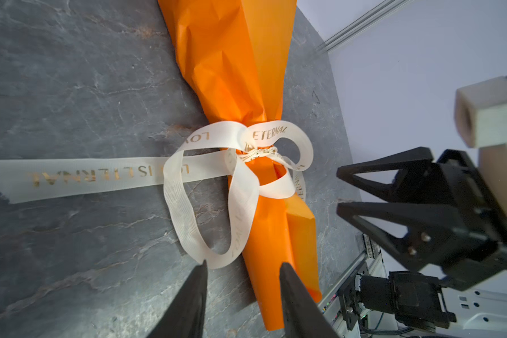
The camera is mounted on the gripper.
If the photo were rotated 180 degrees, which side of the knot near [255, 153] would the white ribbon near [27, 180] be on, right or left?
right
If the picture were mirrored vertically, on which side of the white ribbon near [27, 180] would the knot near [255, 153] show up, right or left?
right
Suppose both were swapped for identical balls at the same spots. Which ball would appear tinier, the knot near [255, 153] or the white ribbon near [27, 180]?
the knot
